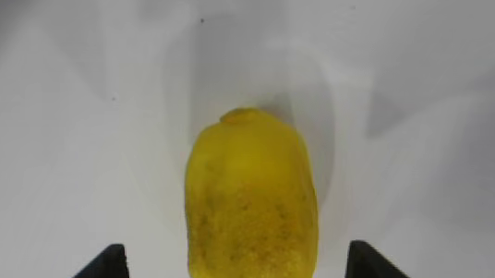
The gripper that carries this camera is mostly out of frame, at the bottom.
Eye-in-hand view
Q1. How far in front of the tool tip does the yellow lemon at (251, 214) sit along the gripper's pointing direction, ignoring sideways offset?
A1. 10 mm more.

